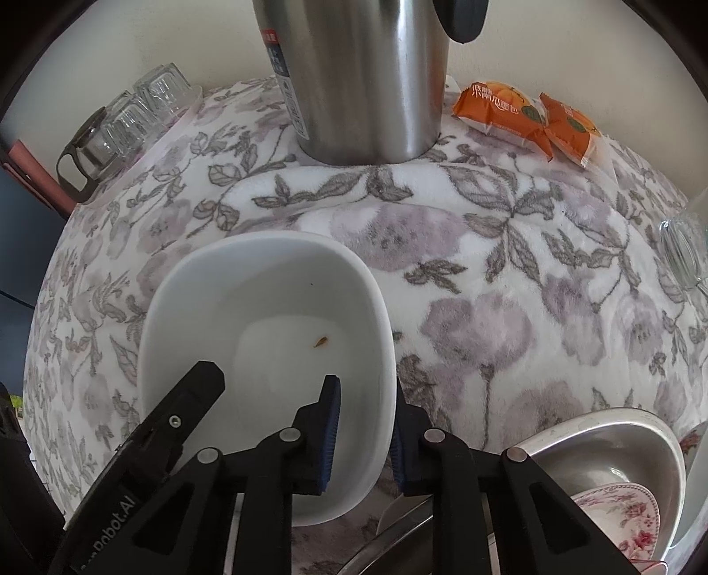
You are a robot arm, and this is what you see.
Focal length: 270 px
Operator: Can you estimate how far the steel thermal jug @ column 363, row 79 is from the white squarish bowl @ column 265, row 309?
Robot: Estimated: 14.9cm.
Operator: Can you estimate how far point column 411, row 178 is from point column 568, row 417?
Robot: Estimated: 18.6cm.
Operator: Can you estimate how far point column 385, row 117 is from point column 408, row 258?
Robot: Estimated: 9.8cm.
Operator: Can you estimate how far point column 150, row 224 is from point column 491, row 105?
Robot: Estimated: 32.3cm.
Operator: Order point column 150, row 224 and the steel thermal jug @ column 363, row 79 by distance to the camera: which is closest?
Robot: I'd say the steel thermal jug @ column 363, row 79.
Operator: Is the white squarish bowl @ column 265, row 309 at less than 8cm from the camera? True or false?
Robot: false
